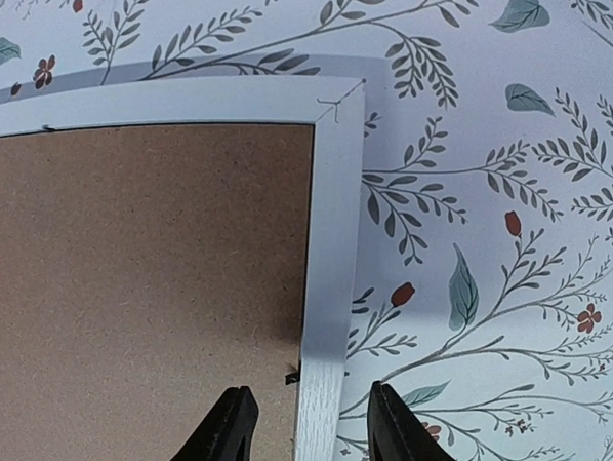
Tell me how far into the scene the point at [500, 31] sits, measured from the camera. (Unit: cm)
11 centimetres.
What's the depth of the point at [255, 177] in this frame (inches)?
4 inches.
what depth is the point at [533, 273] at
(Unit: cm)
12 centimetres.
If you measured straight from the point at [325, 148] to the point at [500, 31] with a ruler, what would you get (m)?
0.09 metres.
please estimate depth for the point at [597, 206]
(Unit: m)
0.11 metres.
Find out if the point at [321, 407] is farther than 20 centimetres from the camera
Nope.
